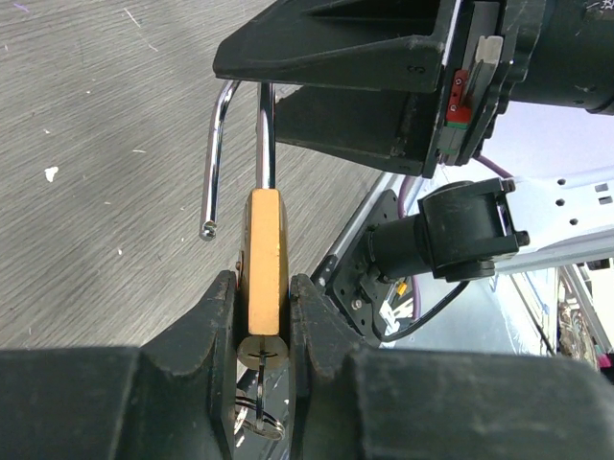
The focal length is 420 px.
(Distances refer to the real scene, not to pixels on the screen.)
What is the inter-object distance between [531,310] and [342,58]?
891 mm

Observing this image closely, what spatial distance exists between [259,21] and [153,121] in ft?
0.605

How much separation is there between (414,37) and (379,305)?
363mm

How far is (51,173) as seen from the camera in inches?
9.31

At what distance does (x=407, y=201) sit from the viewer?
1.863 feet

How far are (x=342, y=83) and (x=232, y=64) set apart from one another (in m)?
0.040

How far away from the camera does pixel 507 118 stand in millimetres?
650

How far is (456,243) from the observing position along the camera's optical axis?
379mm

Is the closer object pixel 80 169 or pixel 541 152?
pixel 80 169

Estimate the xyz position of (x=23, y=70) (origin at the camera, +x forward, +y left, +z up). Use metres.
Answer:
(0.239, 0.175, 0.099)

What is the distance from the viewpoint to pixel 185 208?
1.002 feet

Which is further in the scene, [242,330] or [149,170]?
[149,170]

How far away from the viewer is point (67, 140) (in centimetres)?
25.0

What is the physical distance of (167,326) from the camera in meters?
0.270

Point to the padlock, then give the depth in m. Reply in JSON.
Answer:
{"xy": [265, 259], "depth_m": 0.116}

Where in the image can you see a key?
(262, 424)

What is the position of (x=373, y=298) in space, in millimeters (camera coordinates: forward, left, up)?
(443, -69, -72)

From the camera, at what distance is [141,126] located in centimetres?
29.4

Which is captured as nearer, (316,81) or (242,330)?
(242,330)
